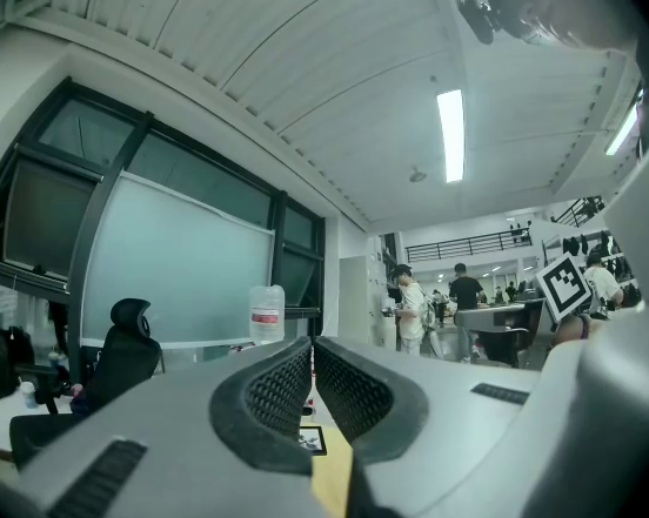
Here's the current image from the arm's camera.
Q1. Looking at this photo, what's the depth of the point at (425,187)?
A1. approx. 239.7 cm

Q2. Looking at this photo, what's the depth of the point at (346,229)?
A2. approx. 288.5 cm

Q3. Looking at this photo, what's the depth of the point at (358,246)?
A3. approx. 320.8 cm

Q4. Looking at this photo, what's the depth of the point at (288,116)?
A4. approx. 138.2 cm

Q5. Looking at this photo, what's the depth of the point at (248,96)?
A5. approx. 112.4 cm

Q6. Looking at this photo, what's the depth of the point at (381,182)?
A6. approx. 237.0 cm

